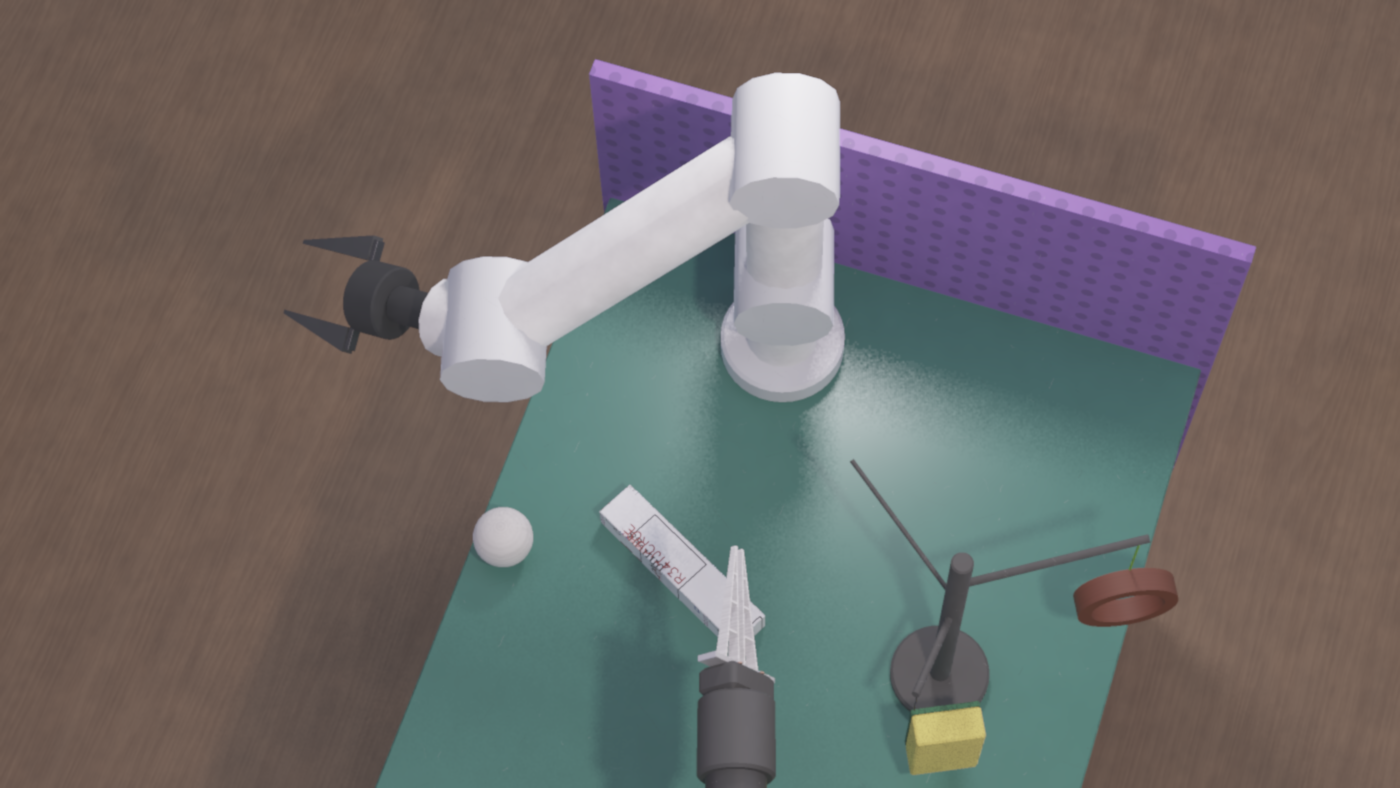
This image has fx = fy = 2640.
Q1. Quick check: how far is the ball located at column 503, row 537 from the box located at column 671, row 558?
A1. 0.19 metres.

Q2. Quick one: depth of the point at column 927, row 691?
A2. 2.88 metres.

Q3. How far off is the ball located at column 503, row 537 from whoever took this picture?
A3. 2.91 metres.

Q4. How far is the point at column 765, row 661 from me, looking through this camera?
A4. 2.91 metres.

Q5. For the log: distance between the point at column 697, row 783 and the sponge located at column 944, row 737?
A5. 0.31 metres.

